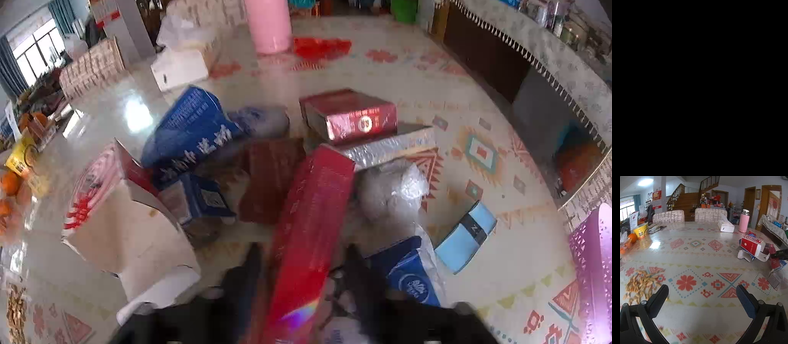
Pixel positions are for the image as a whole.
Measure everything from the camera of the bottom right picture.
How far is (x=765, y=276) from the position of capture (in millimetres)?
223

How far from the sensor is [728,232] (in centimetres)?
50.2

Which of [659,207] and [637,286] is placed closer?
[637,286]

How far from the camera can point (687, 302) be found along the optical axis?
0.534ft

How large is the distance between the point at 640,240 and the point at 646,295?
1.546 ft

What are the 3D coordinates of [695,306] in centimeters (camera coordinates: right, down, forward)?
(-1.9, 10.5, 15.7)

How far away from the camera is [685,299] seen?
0.552 ft

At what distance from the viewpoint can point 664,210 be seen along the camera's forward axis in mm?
2167

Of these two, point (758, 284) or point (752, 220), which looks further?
point (752, 220)

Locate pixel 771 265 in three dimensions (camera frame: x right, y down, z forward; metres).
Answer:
(0.311, 0.023, 0.269)

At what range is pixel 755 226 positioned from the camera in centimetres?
233.9

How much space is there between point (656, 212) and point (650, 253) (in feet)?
9.013

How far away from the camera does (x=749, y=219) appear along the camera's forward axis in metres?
2.749

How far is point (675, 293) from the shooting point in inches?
7.05

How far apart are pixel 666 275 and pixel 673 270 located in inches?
1.16

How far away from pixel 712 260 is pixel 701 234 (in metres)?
0.226

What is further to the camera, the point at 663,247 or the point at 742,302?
the point at 663,247

